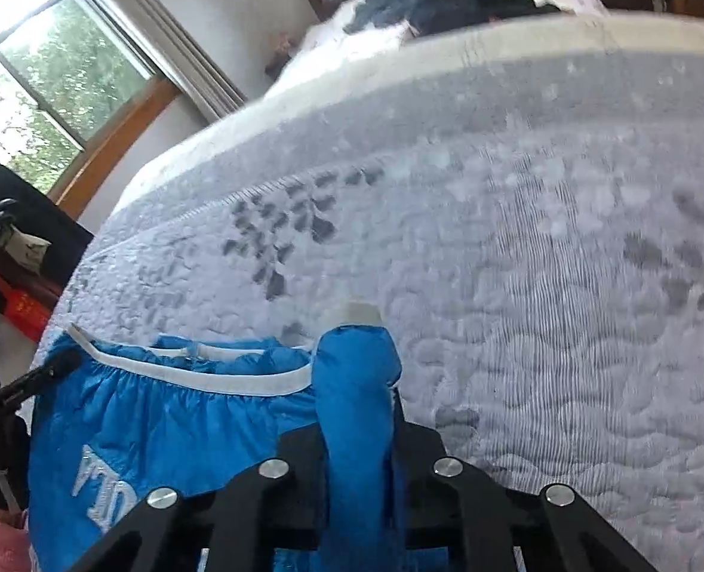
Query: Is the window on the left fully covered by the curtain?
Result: No, trees can be seen through the window.
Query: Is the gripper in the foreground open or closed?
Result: It is closed on some blue fabric.
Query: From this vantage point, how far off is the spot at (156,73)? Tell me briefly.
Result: Estimated at 1747 millimeters.
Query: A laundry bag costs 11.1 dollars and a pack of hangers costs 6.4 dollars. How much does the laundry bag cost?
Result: 11.1 dollars
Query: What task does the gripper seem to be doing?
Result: Handling or folding a garment on a bed.
